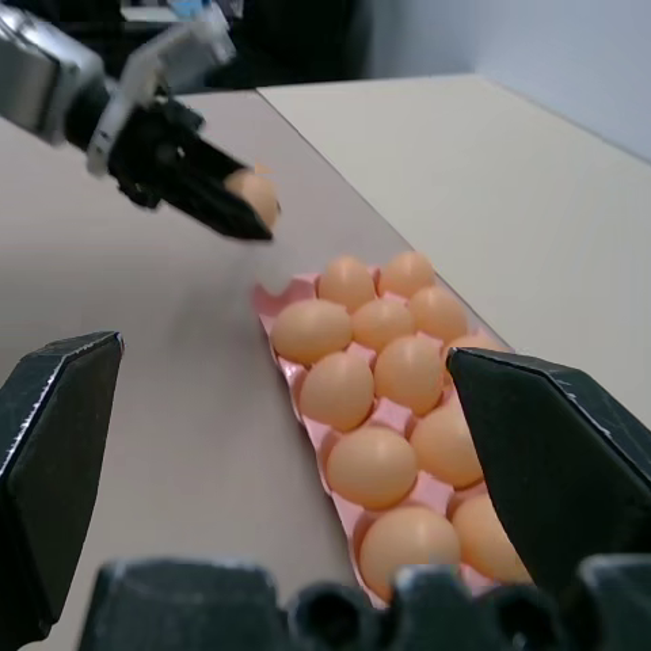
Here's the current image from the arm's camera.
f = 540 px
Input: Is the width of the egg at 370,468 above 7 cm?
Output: No.
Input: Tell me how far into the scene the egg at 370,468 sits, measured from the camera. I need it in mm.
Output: 255
